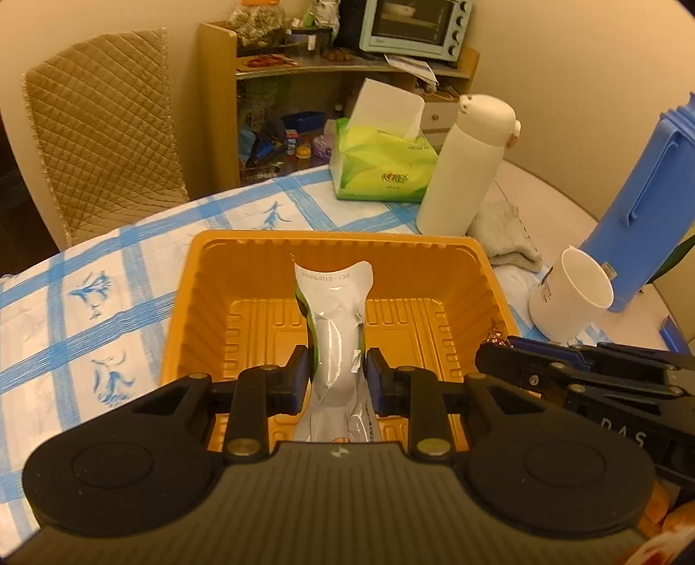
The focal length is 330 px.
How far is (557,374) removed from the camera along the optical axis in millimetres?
115

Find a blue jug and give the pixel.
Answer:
(647, 200)

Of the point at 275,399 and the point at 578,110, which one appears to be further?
the point at 578,110

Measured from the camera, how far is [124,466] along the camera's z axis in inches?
1.78

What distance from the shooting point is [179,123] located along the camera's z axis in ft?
3.156

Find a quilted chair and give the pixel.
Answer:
[100,144]

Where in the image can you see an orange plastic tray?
(209, 278)

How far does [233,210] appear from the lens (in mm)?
385

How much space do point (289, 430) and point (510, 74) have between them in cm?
121.7

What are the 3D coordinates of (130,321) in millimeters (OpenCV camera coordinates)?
(-204, 46, 268)

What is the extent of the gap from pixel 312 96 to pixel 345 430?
1280 mm

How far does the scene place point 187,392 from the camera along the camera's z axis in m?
0.081

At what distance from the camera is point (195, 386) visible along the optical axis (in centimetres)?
8.5

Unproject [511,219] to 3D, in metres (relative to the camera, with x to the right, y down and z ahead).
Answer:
(0.249, -0.080, 0.416)

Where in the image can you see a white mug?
(569, 300)

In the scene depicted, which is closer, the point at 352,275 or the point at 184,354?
the point at 352,275

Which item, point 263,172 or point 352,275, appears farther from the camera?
point 263,172

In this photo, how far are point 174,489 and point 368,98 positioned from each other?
1.340 ft

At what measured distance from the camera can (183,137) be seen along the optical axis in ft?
3.328

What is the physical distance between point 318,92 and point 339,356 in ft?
4.149

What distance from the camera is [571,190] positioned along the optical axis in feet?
2.784
